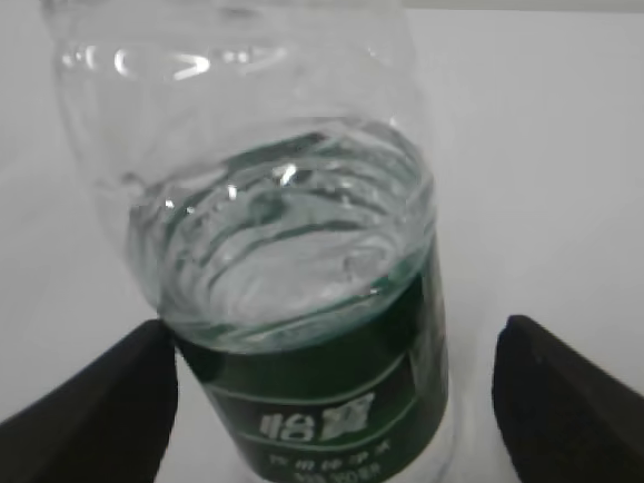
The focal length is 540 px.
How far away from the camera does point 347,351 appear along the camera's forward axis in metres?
0.095

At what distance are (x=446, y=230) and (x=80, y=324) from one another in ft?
0.468

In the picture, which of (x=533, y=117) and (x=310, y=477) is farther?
(x=533, y=117)

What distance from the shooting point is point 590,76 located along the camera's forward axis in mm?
280

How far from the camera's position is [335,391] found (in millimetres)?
100

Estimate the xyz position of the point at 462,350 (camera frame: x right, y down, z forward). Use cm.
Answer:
(4.3, 3.4, 17.0)

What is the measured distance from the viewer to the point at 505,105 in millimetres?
272

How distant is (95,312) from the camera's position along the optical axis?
212mm

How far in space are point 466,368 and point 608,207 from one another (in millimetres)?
92

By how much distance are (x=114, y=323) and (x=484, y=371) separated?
0.132 metres

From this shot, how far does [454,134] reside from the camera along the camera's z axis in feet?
0.852

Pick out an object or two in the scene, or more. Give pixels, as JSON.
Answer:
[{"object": "water", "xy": [280, 264]}]

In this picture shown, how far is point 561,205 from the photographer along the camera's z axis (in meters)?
0.211

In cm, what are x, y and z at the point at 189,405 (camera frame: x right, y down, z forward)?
(-4.1, 5.1, 17.5)

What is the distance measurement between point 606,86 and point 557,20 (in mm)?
90

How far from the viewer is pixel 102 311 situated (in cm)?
21.2

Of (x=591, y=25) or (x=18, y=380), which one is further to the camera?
(x=591, y=25)

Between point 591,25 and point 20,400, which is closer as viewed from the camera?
point 20,400
